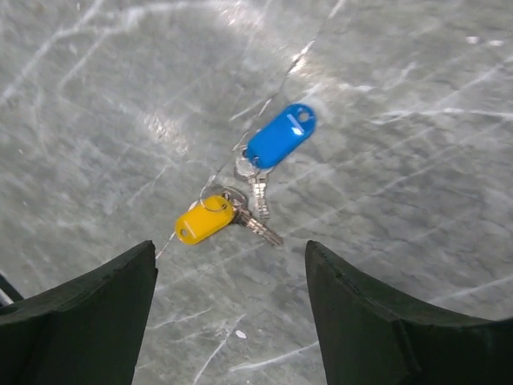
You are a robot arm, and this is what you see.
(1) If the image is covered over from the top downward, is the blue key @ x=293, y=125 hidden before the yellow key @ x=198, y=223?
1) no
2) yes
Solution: 2
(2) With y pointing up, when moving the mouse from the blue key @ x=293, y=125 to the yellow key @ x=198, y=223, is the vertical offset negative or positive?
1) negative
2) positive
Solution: 1
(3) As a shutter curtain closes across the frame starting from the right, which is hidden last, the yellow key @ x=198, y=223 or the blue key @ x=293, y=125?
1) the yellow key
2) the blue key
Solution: 1
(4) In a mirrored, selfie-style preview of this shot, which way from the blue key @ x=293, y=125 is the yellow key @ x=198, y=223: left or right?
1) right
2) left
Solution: 1
